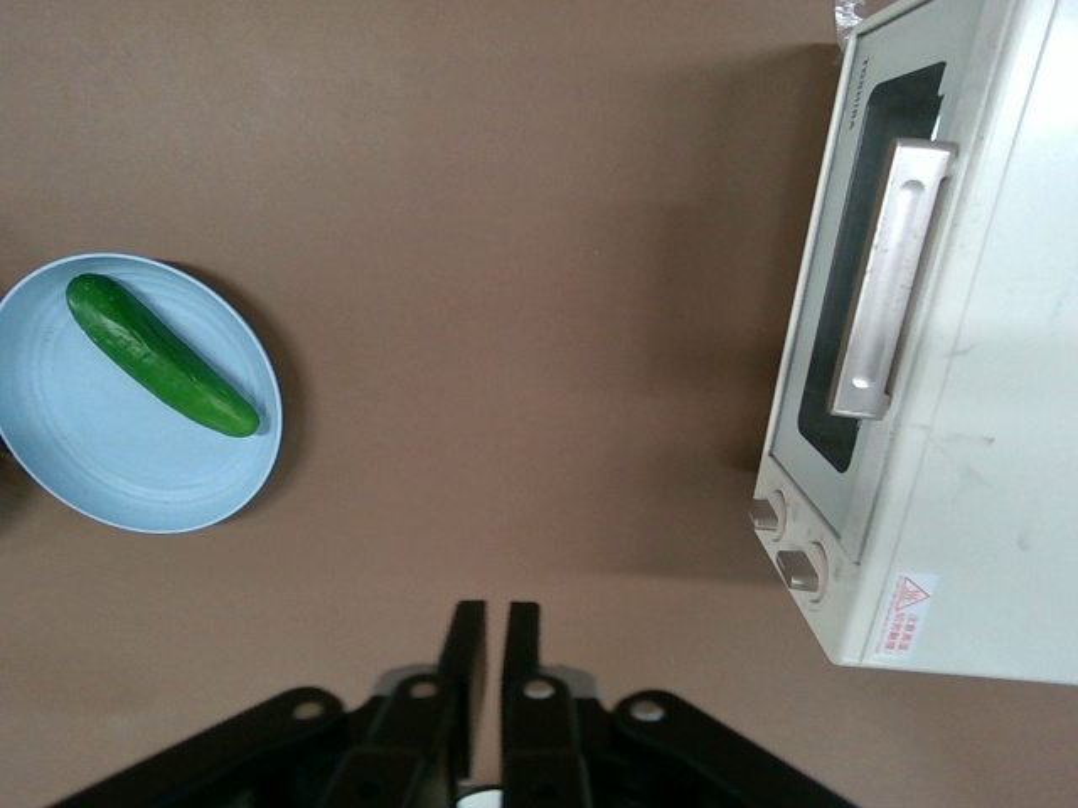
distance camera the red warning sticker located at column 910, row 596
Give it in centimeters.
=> Roughly 34.3 centimeters.
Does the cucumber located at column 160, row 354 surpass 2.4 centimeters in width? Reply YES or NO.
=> YES.
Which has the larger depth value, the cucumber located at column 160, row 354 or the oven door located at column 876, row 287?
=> The cucumber.
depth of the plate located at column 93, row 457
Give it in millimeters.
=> Roughly 524 millimeters.
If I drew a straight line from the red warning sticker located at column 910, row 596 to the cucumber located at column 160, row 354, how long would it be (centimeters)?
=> Roughly 51.1 centimeters.
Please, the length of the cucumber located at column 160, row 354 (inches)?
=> Roughly 6.3 inches.
